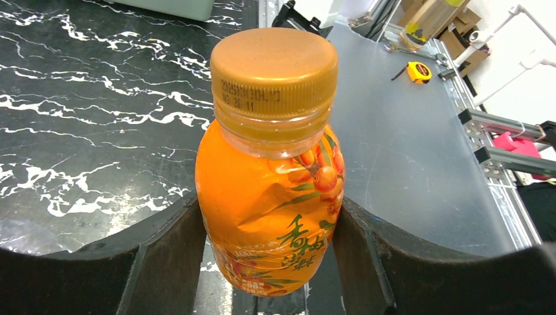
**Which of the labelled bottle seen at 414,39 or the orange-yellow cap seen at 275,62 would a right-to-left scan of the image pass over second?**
the orange-yellow cap

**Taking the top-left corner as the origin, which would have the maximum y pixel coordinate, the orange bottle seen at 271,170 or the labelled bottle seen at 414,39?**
the orange bottle

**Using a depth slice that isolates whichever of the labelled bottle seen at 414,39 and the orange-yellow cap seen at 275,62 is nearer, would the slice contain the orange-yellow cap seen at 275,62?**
yes

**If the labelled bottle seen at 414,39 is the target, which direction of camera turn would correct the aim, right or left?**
right

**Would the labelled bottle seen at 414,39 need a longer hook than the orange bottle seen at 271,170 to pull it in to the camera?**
yes

